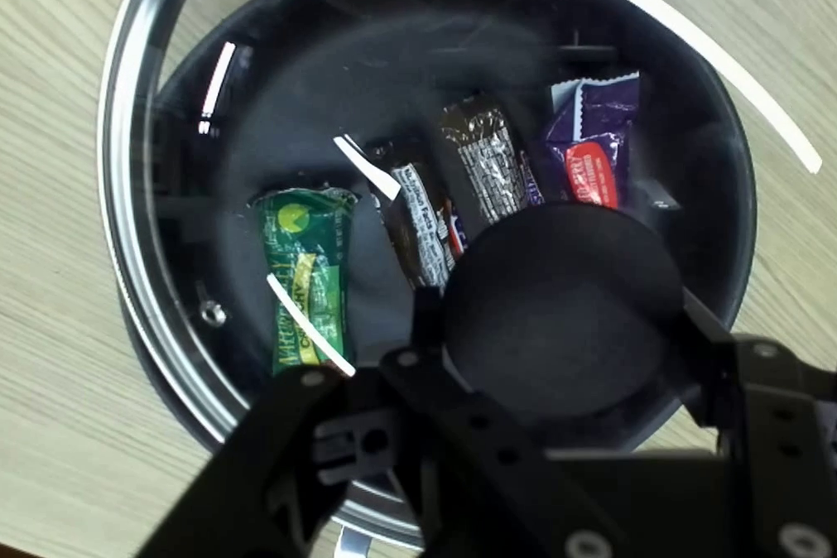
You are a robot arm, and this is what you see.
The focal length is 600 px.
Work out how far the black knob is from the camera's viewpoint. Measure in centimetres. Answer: About 14.6 centimetres.
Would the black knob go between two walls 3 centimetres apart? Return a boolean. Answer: False
